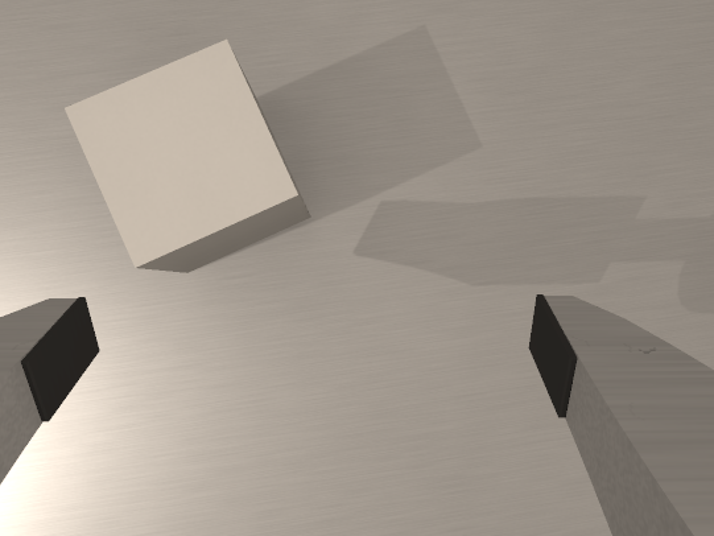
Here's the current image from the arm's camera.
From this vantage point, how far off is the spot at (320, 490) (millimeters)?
around 139 millimeters
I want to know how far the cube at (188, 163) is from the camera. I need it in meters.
around 0.108 meters
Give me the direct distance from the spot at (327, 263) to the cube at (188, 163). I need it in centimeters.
around 4.6 centimeters
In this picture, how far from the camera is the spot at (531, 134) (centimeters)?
around 14.3 centimeters
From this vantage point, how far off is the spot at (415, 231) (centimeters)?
around 14.1 centimeters
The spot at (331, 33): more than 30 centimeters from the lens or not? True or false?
false
